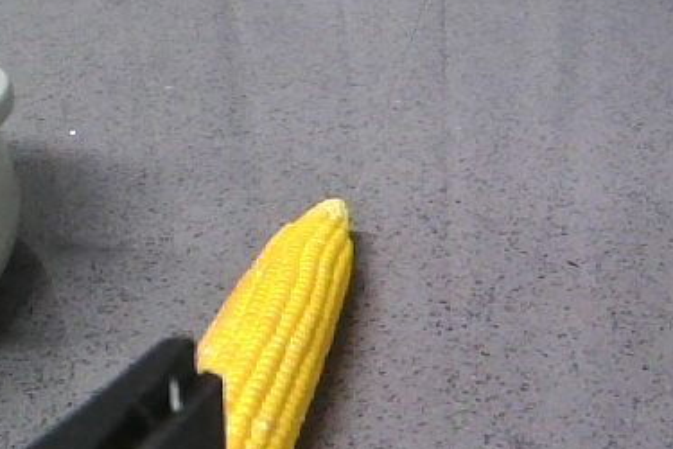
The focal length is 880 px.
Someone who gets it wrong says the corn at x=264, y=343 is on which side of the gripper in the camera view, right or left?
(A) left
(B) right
B
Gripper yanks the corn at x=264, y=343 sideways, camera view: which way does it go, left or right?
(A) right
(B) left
A
